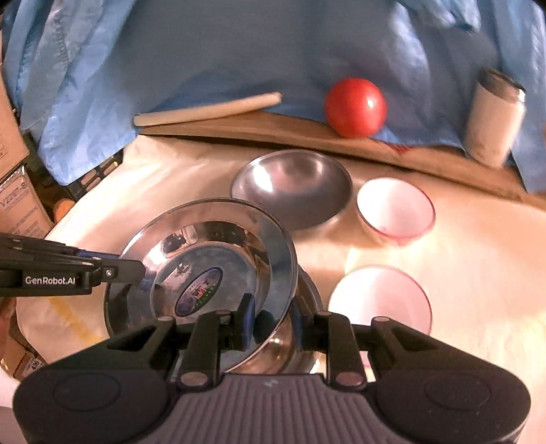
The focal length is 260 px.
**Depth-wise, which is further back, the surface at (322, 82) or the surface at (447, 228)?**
The surface at (322, 82) is the farther one.

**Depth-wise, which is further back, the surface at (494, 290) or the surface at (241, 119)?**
The surface at (241, 119) is the farther one.

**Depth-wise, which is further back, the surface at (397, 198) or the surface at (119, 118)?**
The surface at (119, 118) is the farther one.

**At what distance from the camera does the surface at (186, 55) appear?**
Roughly 31.7 centimetres from the viewpoint.

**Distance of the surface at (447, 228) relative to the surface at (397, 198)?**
It's about 7.5 centimetres.

